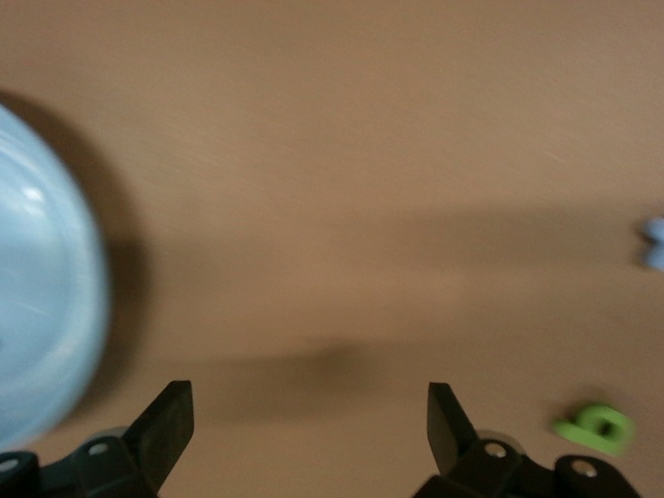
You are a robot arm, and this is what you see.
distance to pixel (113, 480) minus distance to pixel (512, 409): -5.1 in.
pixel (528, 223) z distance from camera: 7.9 in.
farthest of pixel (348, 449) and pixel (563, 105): Pixel (348, 449).
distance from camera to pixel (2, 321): 8.7 in.
